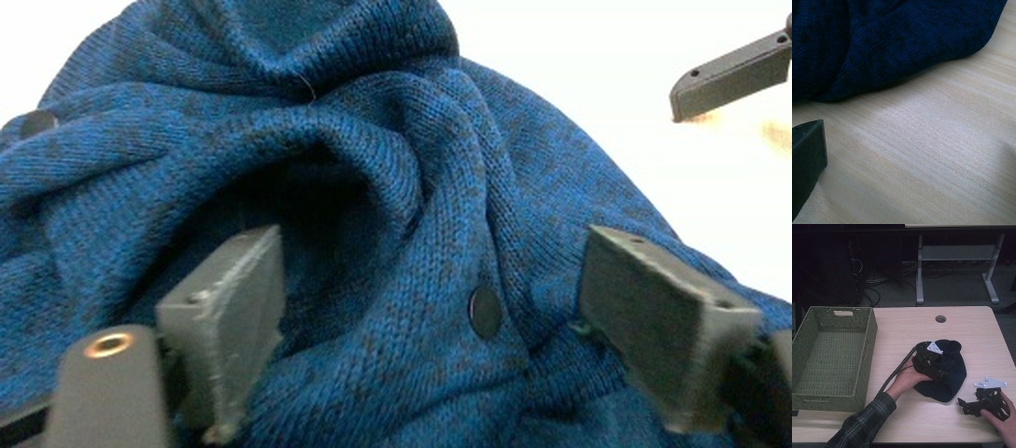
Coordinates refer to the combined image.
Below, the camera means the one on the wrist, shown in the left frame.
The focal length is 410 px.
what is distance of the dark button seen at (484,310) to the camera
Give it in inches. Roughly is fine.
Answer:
4 in
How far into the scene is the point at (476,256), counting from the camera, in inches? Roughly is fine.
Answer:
4 in
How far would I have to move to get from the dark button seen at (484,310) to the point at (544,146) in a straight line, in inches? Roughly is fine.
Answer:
4 in
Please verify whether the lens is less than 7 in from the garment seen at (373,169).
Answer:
yes
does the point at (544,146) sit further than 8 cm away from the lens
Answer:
yes
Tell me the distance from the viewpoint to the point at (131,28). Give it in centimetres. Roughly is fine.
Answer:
12 cm
